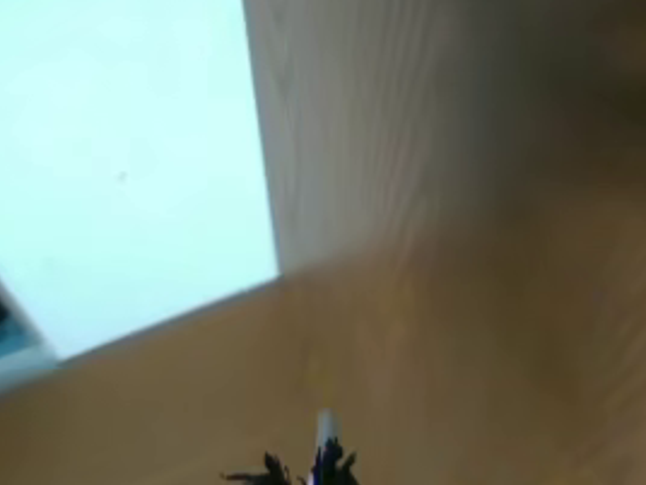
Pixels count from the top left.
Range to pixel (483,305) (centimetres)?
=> 42.4 cm
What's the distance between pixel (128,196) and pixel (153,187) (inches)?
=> 1.2 in
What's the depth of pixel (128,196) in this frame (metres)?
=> 0.886 m
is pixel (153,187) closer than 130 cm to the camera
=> Yep
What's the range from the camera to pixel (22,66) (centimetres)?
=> 69.1 cm
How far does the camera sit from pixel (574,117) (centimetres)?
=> 28.4 cm
